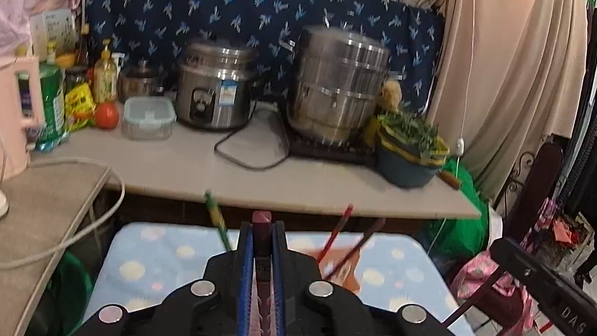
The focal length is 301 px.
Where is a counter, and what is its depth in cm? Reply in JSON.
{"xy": [174, 171], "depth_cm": 69.3}
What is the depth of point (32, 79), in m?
0.470
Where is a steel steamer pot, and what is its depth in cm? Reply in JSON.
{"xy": [337, 83], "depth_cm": 77.3}
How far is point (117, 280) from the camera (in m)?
0.436
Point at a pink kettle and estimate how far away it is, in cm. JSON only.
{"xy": [12, 118], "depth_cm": 46.3}
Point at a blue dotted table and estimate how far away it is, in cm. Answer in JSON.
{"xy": [159, 265], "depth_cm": 48.8}
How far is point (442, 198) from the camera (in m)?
0.800
